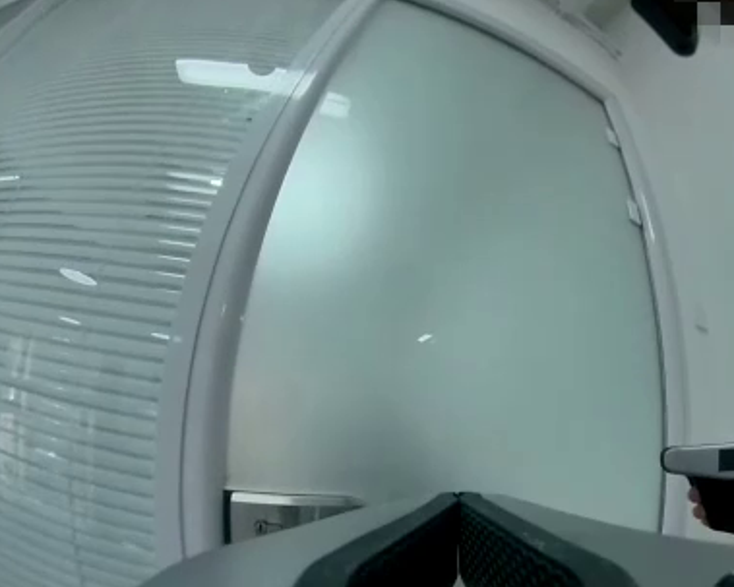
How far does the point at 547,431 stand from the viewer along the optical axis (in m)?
0.375

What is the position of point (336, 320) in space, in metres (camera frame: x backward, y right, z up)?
(-0.390, -0.041, -0.035)

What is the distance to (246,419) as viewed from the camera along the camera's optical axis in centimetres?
33.3

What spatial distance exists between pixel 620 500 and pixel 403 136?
2.736 feet

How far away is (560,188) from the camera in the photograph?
0.564 m

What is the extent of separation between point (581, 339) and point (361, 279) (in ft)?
1.369

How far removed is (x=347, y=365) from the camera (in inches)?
14.67

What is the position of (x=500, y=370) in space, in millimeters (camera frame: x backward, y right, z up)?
(-399, 200, -115)

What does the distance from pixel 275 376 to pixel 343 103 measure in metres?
0.477

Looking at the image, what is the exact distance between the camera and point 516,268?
0.466 m

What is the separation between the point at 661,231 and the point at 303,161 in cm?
90.2

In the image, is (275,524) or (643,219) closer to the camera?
(275,524)

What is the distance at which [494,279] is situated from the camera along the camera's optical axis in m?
0.451

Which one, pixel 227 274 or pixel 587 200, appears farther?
pixel 587 200

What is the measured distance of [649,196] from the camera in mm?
615

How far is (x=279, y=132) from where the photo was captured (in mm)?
447

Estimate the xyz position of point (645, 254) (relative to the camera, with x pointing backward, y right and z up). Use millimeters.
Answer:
(-566, 723, 145)

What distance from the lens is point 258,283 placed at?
39.1 cm

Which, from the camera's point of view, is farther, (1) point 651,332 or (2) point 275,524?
(1) point 651,332

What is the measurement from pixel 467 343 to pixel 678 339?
598mm

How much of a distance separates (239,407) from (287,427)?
2.45 inches
